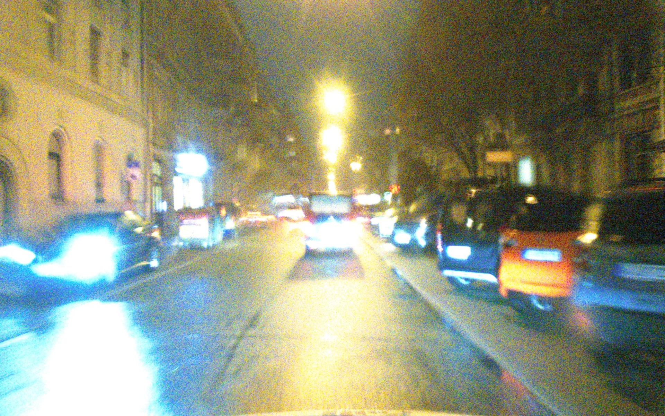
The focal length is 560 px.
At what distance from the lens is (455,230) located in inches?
389

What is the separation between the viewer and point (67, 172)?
1737cm

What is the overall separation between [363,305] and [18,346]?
4.85 metres

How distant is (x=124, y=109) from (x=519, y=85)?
1475cm

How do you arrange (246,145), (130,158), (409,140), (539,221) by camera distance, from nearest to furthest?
1. (539,221)
2. (130,158)
3. (409,140)
4. (246,145)

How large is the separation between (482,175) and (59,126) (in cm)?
1331

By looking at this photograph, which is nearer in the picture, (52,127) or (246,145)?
(52,127)

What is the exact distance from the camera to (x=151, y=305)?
29.5ft

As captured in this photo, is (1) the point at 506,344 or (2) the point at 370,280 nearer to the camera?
(1) the point at 506,344

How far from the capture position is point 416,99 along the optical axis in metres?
24.7

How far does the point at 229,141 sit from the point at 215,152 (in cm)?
621

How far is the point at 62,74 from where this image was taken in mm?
16794

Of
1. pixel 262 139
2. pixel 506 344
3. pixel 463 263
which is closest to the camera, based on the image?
pixel 506 344

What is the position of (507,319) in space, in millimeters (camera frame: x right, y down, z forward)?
(2292, 1474, 7545)

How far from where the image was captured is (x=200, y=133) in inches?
1358

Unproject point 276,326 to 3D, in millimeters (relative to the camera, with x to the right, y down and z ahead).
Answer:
(-809, 1542, 7406)

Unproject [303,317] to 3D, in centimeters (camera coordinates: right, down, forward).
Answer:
(-50, 154, 804)

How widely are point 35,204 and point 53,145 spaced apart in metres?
2.22

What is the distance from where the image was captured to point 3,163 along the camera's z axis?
13805 millimetres

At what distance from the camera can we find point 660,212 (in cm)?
440

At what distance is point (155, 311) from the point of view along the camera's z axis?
8.35 metres

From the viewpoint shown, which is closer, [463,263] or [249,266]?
[463,263]

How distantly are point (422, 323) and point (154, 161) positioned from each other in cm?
1987
